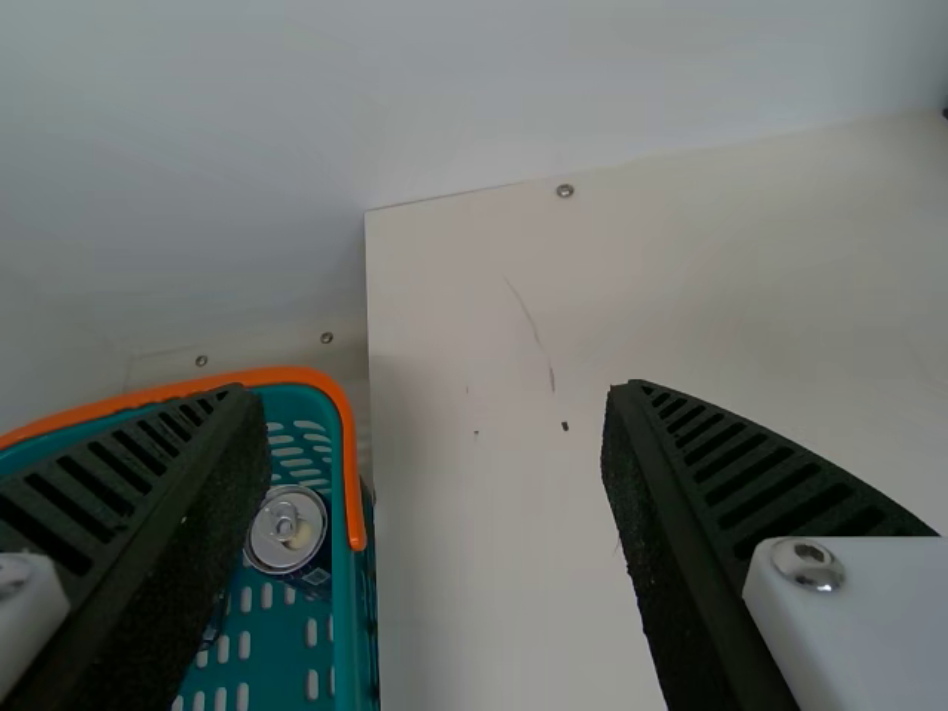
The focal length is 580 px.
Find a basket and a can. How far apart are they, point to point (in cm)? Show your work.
Basket: pixel (291, 652), depth ≈ 45.2 cm
Can: pixel (288, 547), depth ≈ 34.3 cm
Difference across the image ≈ 12.6 cm
Depth difference = 45.2 - 34.3 = 10.9 cm
Distance = sqrt(difference across the image^2 + depth difference^2) = sqrt(12.6^2 + 10.9^2) = 16.7 cm
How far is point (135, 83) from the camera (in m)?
0.371
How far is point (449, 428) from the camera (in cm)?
38.4
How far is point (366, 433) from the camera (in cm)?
42.9
